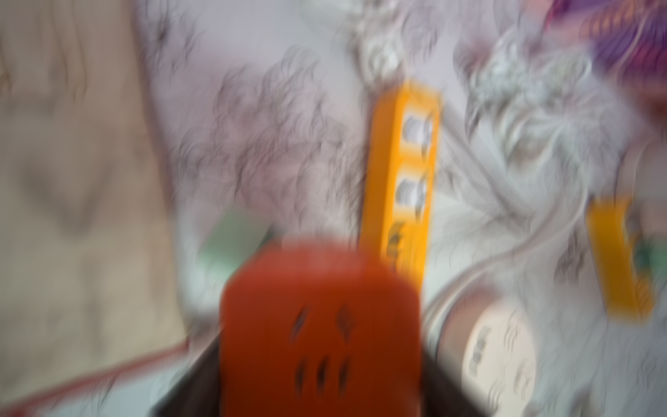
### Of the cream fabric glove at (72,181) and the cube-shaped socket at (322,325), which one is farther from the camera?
The cream fabric glove lies farther out.

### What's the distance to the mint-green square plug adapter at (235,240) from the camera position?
That's 6.8 inches.

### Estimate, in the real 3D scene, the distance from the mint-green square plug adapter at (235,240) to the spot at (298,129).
Around 4.0 inches.

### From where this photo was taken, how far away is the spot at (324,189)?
Looks like 8.2 inches.

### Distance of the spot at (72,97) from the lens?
5.5 inches or so.

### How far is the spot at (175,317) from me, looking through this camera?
6.1 inches from the camera.

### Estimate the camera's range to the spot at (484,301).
I'd estimate 9.7 inches.

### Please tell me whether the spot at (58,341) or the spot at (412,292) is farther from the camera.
The spot at (58,341) is further away.

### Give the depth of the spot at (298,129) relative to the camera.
That's 8.0 inches.

